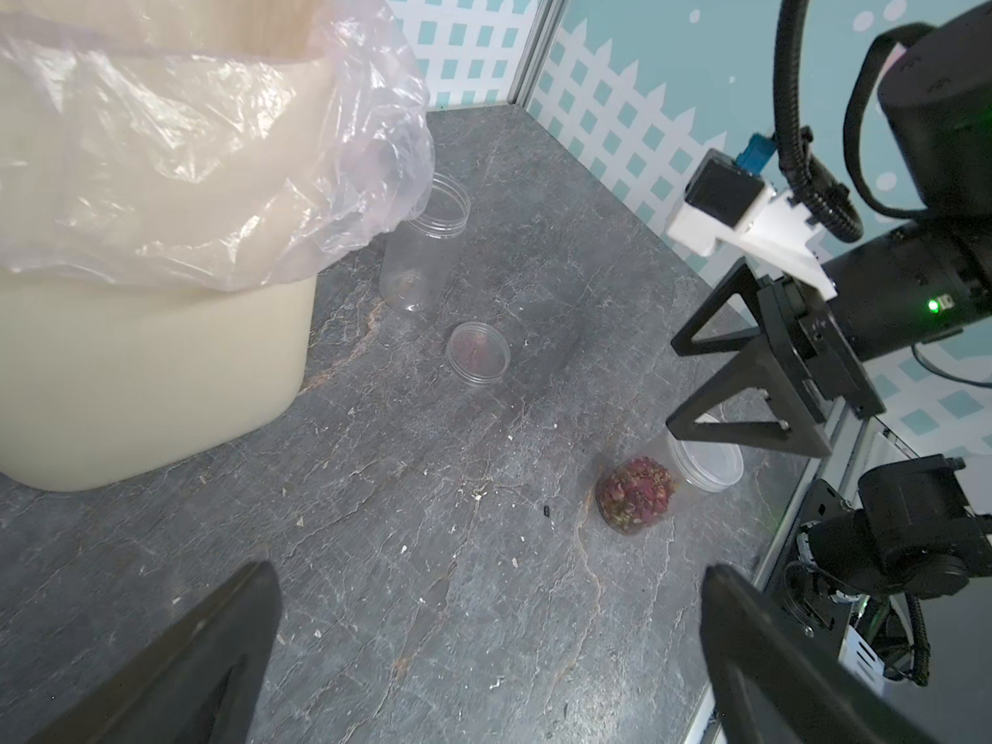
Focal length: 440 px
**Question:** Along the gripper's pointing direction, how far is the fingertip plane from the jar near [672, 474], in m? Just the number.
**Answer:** 0.185

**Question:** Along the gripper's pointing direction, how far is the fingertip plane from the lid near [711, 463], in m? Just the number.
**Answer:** 0.179

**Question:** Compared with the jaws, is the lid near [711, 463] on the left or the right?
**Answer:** right

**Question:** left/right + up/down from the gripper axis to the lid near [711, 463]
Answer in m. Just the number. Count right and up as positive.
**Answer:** [0.161, -0.125]

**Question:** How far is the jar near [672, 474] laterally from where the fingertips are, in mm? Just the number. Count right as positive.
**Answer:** 138

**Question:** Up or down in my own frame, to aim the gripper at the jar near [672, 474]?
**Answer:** down

